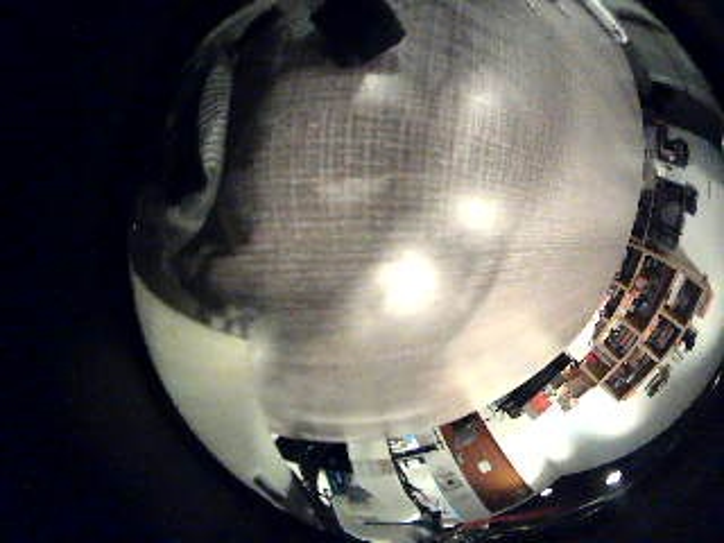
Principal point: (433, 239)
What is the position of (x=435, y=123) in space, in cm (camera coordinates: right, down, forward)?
(0.0, -3.6, 4.6)

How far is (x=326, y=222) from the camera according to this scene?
0.151 ft

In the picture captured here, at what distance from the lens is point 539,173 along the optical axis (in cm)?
6.8

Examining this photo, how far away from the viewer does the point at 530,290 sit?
0.100m

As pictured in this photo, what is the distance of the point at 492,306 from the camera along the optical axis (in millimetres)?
89

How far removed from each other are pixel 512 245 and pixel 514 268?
1.5cm

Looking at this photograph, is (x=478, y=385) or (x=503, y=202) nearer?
(x=503, y=202)

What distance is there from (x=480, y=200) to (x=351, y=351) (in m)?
0.090

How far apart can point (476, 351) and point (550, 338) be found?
0.146 meters

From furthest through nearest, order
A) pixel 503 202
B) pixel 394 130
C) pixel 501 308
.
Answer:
pixel 501 308 → pixel 503 202 → pixel 394 130

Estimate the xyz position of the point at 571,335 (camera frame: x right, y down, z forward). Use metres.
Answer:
(0.263, 0.186, 0.239)

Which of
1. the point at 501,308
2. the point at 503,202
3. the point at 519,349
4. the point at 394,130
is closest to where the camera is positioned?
the point at 394,130

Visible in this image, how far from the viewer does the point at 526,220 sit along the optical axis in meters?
0.075

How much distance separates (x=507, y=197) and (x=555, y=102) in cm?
6.0

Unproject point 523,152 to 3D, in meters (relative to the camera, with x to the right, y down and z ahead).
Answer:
(0.037, -0.036, 0.061)

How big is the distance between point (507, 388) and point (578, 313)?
0.166 metres

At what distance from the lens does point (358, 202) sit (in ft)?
0.156

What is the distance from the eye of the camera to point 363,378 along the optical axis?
7.8 cm

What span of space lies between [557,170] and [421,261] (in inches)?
3.23

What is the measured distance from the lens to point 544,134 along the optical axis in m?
0.062

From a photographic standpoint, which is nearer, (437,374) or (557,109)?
(557,109)

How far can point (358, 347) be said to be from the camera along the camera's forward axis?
0.222 ft

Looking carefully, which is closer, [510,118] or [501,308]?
[510,118]
